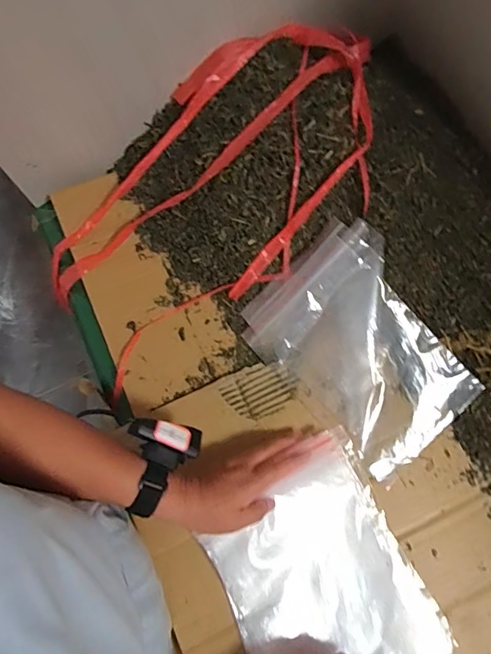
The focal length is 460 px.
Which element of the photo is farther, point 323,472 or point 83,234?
point 83,234

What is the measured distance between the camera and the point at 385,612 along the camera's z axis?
19.35 inches

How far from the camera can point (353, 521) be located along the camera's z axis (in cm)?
51.2

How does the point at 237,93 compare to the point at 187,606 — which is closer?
the point at 187,606

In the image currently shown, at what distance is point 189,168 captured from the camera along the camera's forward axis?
0.62 metres

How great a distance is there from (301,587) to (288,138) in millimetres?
510

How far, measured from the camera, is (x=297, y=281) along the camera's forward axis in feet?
1.86

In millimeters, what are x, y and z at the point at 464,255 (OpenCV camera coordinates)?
(252, -82, 533)

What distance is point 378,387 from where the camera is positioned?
54.3 centimetres

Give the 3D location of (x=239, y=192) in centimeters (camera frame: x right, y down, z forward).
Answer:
(-0.8, -16.6, 57.4)

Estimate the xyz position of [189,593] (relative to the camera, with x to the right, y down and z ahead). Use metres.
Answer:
(-0.062, 0.296, 0.513)

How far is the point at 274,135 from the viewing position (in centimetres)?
55.3

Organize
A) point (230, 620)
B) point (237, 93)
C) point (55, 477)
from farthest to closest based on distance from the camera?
point (237, 93), point (230, 620), point (55, 477)

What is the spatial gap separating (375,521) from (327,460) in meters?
0.09

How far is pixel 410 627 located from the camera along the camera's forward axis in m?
0.49

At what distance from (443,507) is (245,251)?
1.255 ft

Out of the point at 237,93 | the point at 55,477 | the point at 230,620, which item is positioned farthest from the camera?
the point at 237,93

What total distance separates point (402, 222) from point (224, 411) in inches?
12.04

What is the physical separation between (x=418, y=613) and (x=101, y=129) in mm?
733

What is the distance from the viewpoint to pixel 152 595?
1.395 ft

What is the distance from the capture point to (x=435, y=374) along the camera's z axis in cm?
55.0
